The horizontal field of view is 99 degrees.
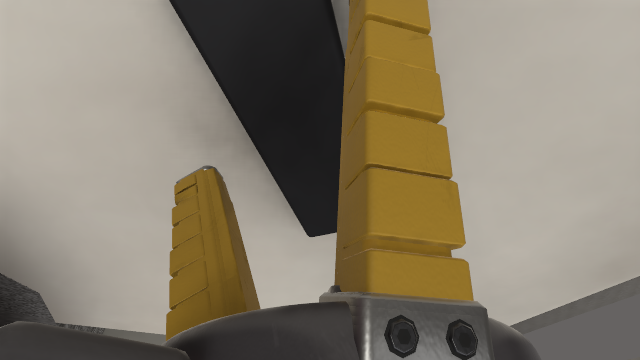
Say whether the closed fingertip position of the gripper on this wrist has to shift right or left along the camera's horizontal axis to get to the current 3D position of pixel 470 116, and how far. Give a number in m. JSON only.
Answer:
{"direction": "right", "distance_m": 0.086}

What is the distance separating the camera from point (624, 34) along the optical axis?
132mm

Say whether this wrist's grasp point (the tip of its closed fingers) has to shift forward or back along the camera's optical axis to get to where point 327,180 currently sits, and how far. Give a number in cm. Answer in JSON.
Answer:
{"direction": "forward", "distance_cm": 3.1}

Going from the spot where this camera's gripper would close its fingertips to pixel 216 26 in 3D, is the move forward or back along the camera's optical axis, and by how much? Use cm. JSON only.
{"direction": "back", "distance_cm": 3.0}

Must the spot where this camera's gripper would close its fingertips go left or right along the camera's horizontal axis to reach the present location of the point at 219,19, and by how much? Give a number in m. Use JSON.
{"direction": "left", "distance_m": 0.042}

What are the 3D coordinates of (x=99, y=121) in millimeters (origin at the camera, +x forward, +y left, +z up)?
(160, 128, 34)

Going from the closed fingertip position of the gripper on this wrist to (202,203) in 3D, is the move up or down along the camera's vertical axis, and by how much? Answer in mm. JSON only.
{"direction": "down", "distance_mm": 29}

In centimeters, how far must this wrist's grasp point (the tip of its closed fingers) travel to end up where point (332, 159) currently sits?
2.1

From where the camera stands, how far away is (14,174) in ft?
0.61

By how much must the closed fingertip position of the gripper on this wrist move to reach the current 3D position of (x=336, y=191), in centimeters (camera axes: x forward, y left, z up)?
(3.8, -0.8, -2.6)

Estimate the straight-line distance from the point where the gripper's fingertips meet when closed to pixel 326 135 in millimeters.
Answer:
9

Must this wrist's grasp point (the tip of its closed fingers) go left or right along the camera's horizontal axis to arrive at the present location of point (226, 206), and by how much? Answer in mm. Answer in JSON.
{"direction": "left", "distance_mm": 45}

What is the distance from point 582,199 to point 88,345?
0.30 metres

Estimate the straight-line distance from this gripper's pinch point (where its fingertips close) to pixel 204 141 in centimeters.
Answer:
8.1

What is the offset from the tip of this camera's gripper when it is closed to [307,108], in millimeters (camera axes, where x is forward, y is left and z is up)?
(-4, 9, 17)

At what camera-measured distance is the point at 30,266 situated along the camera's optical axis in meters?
0.27

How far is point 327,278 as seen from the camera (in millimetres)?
300

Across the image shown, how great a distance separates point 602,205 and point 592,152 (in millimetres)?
72

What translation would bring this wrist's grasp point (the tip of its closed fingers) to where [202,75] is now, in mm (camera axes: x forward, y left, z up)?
(2, 63, 35)

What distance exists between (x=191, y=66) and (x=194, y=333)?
133 millimetres
